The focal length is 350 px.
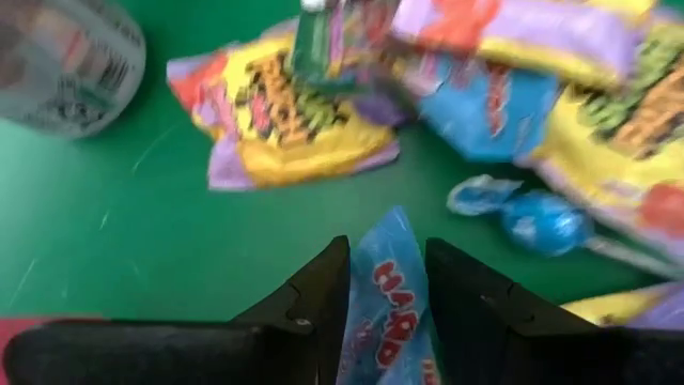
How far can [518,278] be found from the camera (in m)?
0.12

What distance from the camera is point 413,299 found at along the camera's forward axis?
115 mm

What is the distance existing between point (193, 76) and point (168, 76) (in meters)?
0.02

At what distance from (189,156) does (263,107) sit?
45mm

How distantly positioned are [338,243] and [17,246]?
0.506ft

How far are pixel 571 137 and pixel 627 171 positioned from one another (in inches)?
0.71

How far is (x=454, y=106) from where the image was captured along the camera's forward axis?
10.0 cm

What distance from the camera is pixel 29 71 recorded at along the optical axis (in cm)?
11.3

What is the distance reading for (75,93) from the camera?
0.419 feet

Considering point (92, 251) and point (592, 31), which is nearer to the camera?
point (592, 31)

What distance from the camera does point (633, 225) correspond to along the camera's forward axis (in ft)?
0.32

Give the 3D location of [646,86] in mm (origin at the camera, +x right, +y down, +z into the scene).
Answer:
(90, -33, 102)

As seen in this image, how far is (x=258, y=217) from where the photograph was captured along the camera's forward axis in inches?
5.39

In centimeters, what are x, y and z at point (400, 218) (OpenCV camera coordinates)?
(2.0, 0.8, 12.5)

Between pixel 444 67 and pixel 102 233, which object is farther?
pixel 102 233

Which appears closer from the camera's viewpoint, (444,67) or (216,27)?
(444,67)

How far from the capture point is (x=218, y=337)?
0.04 metres

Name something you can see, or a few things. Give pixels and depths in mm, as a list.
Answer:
- blue Haribo packet (387, 294): 117 mm
- blue-wrapped lollipop (543, 222): 103 mm
